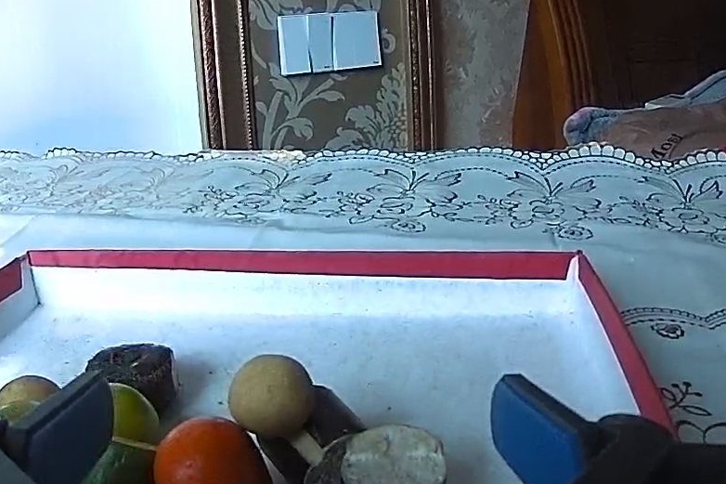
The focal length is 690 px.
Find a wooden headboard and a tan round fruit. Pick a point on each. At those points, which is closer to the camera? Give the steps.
Wooden headboard: at (639, 13), depth ≈ 128.6 cm
Tan round fruit: at (273, 395), depth ≈ 21.7 cm
Comparison: 21.7 < 128.6
Closer to the camera: tan round fruit
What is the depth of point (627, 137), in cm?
106.0
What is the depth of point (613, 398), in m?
0.260
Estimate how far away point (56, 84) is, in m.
0.923
